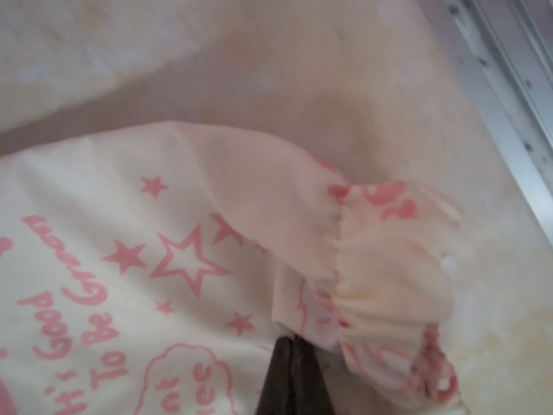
1. Checking: how far is point (13, 408) from my camera right now? A rough figure will do.
Seen from the camera, point (13, 408) lies at a depth of 10 centimeters.
2. Distance of point (450, 322) from the lens? A rough figure will do.
The estimated depth of point (450, 322) from the camera is 10 centimeters.
3. camera to point (470, 192) distance pls
A rough figure will do.
Point (470, 192) is at a depth of 9 centimeters.
4. how far away is point (536, 367) from point (470, 192)
A rough figure will do.
The real-world distance between point (470, 192) and point (536, 367) is approximately 7 centimeters.
5. Would point (31, 72) be more than 4 centimeters from the camera in this shot? Write 1 for yes and 0 for no.
1
6. does point (536, 367) exceed 21 centimeters in distance from the camera
Write 1 for yes and 0 for no.
0
